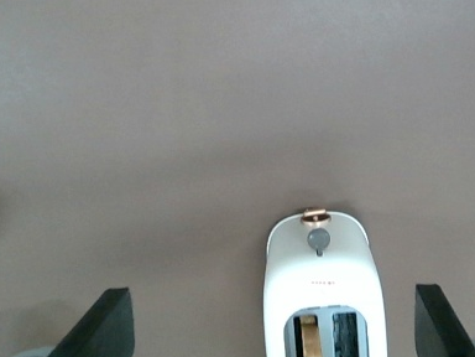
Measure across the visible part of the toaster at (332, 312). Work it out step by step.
True span ≈ 13.0 cm
Opposite edges: (264, 312), (384, 312)
Span in pixels = 384 - 264 = 120 px
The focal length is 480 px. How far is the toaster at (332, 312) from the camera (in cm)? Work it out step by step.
Depth = focal length × true span / span in pixels = 480 × 13.0 / 120 = 52.0 cm
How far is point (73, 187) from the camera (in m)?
0.652
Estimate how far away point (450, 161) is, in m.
0.642
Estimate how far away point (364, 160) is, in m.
0.643
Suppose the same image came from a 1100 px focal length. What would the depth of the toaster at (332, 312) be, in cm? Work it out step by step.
Depth = focal length × true span / span in pixels = 1100 × 13.0 / 120 = 119.2 cm
